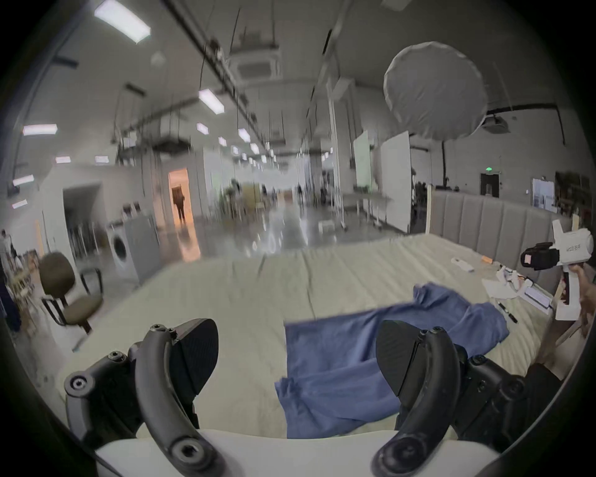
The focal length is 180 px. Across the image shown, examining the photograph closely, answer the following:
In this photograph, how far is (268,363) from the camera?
35.5 centimetres

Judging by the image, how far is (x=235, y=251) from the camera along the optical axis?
2870 millimetres

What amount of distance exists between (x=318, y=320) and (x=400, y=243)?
0.873 m

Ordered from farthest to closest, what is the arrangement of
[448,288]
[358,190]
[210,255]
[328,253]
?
1. [358,190]
2. [210,255]
3. [328,253]
4. [448,288]

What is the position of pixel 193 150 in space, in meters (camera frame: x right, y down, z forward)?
(-4.329, -3.700, 5.919)

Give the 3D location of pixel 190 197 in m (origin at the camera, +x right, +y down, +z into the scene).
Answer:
(-4.440, -1.741, 6.302)

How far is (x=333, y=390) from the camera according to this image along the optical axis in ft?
0.891

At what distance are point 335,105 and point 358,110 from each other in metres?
0.894

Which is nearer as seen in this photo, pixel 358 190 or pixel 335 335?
pixel 335 335

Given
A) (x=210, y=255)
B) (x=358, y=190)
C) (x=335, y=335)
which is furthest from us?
(x=358, y=190)

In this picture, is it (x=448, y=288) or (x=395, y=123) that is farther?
(x=395, y=123)

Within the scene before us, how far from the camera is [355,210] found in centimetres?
546.7

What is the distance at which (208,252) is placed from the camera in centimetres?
289.7

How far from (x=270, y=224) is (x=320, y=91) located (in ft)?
18.406

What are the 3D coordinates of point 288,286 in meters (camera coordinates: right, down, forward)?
(-0.038, 0.195, 0.709)

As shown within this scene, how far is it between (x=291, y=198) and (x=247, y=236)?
440.5cm

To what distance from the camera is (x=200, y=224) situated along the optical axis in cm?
574.9

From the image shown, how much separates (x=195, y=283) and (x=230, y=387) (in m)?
0.613

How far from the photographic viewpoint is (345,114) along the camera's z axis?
16.877ft

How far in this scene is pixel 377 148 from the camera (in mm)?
3512

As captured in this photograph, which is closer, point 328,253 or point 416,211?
point 328,253

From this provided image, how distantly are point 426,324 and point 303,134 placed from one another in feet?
28.081

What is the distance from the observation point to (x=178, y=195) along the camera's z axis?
614.7 cm
